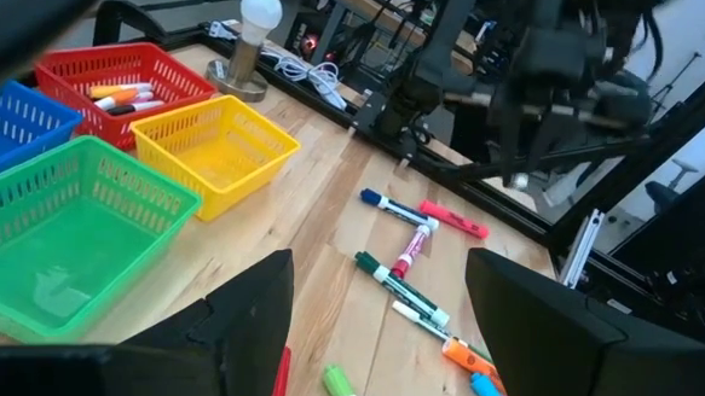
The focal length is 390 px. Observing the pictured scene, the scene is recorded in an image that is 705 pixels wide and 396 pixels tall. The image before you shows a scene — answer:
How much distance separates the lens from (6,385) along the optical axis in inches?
1.40

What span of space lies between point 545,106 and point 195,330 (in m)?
0.38

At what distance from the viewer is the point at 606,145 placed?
59.6 cm

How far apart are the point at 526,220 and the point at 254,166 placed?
1.649 ft

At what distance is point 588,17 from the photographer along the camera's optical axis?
0.35 metres

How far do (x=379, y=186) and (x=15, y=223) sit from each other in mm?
429

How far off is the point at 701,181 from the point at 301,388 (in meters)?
3.17

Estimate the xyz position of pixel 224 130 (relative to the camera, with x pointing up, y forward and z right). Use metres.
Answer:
(0.083, 0.484, -0.159)

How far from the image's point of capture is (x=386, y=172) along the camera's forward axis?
0.64 m

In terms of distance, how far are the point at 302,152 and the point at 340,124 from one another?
146mm

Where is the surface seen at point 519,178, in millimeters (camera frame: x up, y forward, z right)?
(19, 380, 161)

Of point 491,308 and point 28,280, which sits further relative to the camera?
point 28,280

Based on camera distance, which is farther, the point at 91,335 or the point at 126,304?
the point at 126,304

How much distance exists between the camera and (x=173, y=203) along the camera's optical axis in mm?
330

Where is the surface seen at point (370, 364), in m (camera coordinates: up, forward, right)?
(-0.151, 0.353, 0.016)

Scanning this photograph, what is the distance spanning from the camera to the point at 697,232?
2.38m

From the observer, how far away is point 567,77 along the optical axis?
329 mm

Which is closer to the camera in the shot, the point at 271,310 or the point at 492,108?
the point at 271,310

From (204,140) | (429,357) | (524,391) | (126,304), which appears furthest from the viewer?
(204,140)

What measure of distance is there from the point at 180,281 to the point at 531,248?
0.58 m

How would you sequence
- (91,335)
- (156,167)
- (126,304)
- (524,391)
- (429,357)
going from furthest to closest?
1. (429,357)
2. (156,167)
3. (126,304)
4. (91,335)
5. (524,391)

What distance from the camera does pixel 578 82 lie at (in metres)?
0.34

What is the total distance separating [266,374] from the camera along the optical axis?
0.08 m
